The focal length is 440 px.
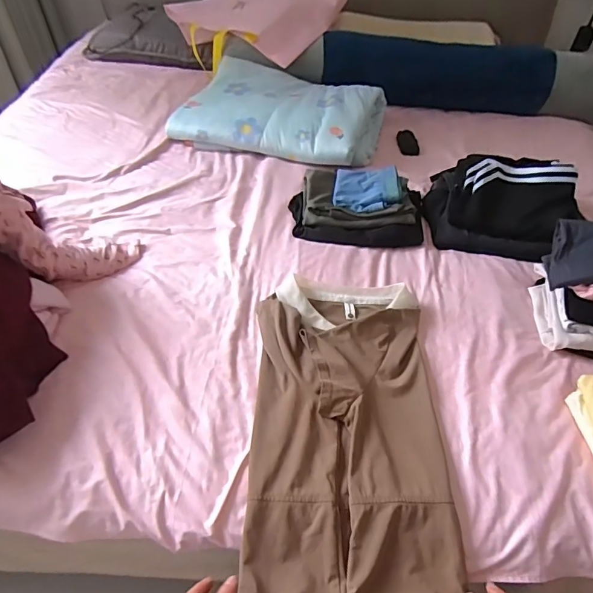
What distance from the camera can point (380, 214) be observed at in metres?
0.932

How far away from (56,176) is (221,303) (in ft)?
1.902

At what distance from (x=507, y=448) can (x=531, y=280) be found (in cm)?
40.2

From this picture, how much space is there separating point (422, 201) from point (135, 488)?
83.7 cm

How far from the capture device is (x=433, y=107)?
1.480 metres

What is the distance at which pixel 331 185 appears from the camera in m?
0.998

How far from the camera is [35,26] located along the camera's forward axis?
1.950 m

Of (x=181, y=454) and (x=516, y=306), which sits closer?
(x=181, y=454)

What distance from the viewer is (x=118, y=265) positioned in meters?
0.874

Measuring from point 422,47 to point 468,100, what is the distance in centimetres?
21.4

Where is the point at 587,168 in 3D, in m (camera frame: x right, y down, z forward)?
(0.791, -0.343, 1.186)

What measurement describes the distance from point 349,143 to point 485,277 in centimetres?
48.4

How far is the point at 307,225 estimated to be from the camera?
3.129 ft

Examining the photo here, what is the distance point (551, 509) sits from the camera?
21.31 inches

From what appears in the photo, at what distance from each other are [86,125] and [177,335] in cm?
87.6

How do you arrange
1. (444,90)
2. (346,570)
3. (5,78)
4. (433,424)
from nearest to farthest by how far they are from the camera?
(346,570) → (433,424) → (444,90) → (5,78)

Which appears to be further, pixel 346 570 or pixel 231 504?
pixel 231 504

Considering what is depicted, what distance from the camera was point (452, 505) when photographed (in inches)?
21.13

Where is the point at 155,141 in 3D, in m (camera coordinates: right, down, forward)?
(-0.384, -0.418, 1.267)

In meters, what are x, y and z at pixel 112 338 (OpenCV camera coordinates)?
(-0.308, 0.073, 0.748)

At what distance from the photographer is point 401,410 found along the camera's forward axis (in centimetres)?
64.2

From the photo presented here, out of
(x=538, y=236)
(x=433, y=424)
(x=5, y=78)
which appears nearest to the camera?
(x=433, y=424)

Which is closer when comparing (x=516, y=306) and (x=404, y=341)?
(x=404, y=341)
